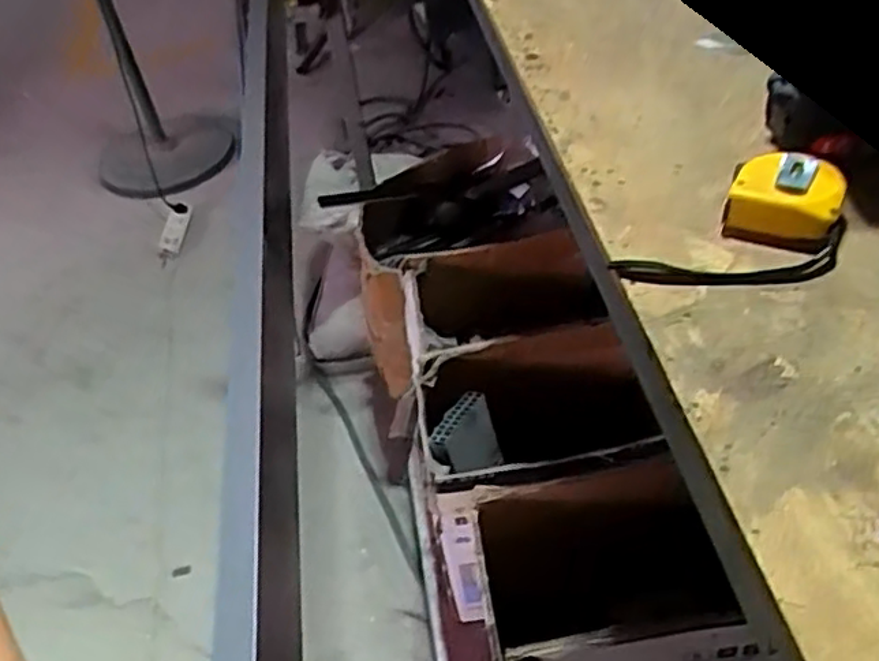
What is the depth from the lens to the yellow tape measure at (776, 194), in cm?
50.4
